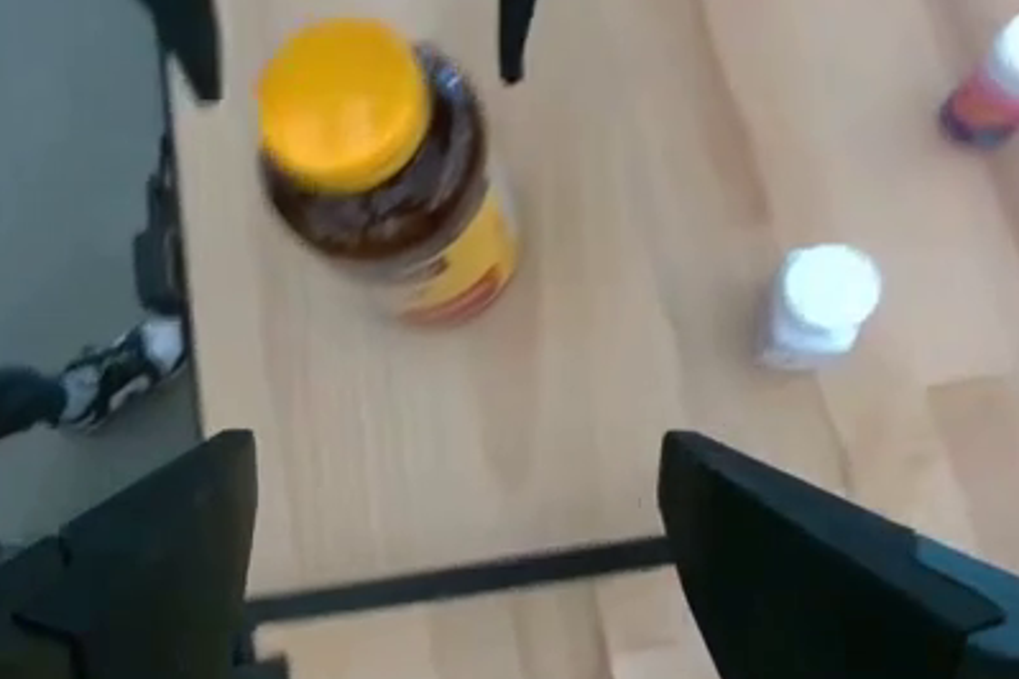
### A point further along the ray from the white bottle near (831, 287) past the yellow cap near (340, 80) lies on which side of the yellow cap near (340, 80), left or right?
left

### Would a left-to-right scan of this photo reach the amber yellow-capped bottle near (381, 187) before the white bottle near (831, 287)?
yes

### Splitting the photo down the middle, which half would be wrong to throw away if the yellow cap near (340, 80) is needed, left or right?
left

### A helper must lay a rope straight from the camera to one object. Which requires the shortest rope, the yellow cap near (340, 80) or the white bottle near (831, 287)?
the yellow cap

